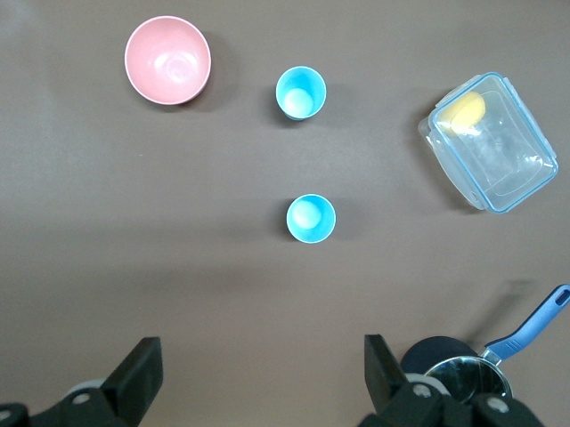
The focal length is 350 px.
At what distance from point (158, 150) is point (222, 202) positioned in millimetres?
142

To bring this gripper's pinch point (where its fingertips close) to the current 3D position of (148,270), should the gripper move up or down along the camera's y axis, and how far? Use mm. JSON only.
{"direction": "down", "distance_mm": 41}

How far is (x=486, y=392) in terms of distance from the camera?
0.598m

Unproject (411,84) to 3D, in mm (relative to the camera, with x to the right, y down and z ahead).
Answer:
(215, -226, 592)

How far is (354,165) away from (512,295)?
383 millimetres

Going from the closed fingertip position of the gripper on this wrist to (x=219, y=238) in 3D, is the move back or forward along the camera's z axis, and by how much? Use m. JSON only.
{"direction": "forward", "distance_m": 0.450}

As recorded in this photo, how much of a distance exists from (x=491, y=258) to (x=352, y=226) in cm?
26.4

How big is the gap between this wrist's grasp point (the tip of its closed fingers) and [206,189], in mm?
471

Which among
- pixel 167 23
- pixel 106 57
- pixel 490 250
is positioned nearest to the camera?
pixel 167 23

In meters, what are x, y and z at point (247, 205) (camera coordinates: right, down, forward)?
(-0.071, -0.017, 0.609)

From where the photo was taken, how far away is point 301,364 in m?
0.639

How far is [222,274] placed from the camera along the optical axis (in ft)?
2.033

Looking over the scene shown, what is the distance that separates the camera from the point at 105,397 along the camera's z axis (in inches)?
4.28

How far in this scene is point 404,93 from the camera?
0.593m

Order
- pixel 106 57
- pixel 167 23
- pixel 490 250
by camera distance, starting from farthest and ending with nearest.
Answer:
1. pixel 490 250
2. pixel 106 57
3. pixel 167 23

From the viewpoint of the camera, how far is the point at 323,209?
585 mm

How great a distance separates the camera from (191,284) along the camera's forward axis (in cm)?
62.0

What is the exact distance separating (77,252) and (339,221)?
1.544 ft

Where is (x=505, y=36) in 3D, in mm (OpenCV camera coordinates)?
(374, -307, 585)

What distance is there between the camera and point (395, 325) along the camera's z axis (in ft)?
2.085

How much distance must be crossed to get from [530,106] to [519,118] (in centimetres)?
7.2

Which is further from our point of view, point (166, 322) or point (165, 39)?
point (166, 322)

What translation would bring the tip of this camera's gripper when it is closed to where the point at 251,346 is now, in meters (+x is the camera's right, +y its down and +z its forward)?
(-0.055, 0.183, 0.470)

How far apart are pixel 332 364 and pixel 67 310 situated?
496 mm

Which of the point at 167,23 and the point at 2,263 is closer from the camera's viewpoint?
the point at 167,23

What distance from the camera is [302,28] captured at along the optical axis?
57.9cm
